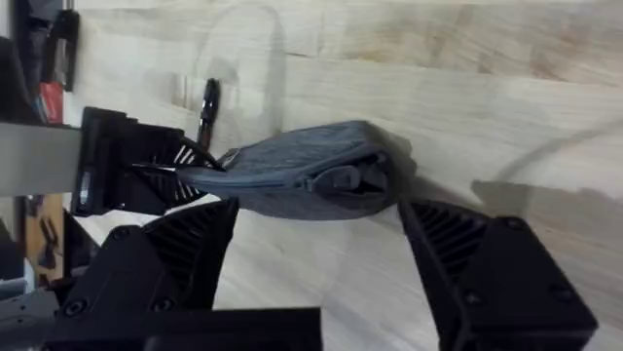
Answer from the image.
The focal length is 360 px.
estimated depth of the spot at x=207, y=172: 323 mm
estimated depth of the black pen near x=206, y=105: 468 mm
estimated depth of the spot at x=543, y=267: 115 mm
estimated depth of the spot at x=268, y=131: 406 mm
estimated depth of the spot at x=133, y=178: 347 mm
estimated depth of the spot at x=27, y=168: 284 mm
